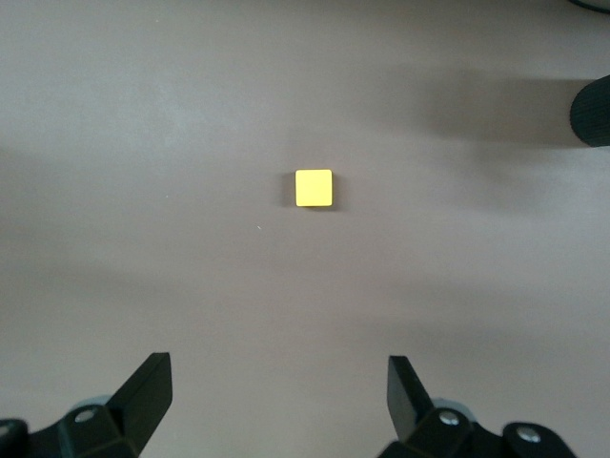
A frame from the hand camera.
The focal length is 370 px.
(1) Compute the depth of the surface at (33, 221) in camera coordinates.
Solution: ~0.581 m
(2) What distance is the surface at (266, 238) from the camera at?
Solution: ~0.571 m
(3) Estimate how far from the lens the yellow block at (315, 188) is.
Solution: ~0.509 m
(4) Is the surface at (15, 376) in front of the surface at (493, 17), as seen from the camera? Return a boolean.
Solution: false
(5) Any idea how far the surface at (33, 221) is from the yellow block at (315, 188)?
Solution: ~0.453 m
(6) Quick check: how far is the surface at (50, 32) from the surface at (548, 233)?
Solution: ~0.805 m
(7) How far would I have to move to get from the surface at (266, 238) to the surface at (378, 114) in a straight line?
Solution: ~0.251 m
